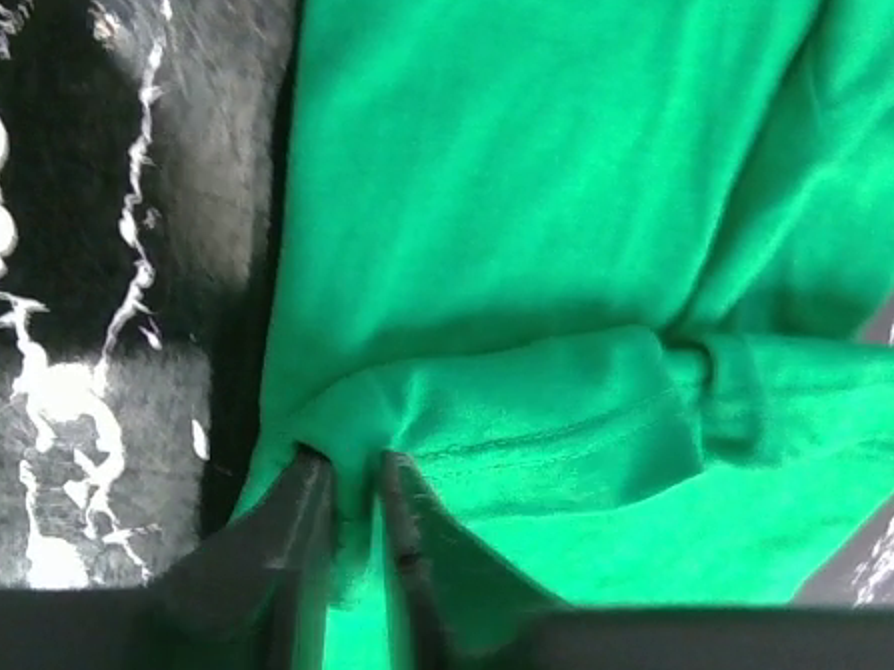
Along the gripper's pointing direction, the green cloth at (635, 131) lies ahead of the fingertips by 6 cm.
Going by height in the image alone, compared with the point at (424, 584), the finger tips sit higher.
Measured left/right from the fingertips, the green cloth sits 6 cm right.
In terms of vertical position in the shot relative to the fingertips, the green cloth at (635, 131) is further up.
